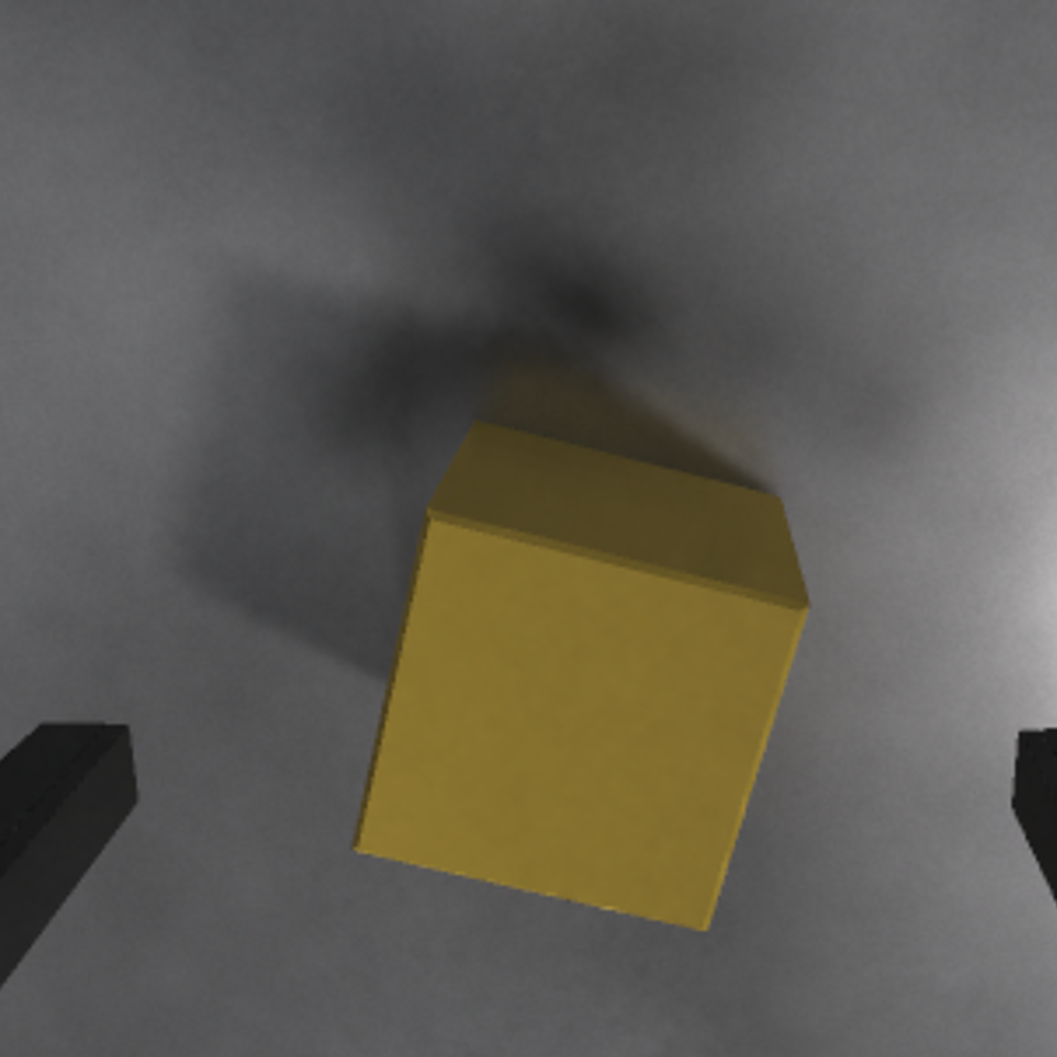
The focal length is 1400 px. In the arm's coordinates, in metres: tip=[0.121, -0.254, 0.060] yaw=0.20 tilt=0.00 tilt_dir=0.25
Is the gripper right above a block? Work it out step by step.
Block: pixel (582, 677)
Spot straight below the gripper: (585, 676)
Offset right in the picture ≈ -0.001 m
Offset up in the picture ≈ -0.001 m
Picture right, in the arm's axes = (cos(yaw), sin(yaw)) = (cos(0.20), sin(0.20)) = (0.980, 0.199)
Picture up, in the arm's axes = (-sin(yaw), cos(yaw)) = (-0.199, 0.980)
Move = offset right * picture right + offset up * picture up = -0.001 * (0.980, 0.199) + (-0.001) * (-0.199, 0.980) = (-0.001, -0.001) m
New position = tip + move = (0.121, -0.254) + (-0.001, -0.001) = (0.120, -0.255) m
Distance to move = sqrt((-0.001)^2 + (-0.001)^2) = 0.001 m
Lined up (within 0.02 m)? 0.001 < 0.02, so yes
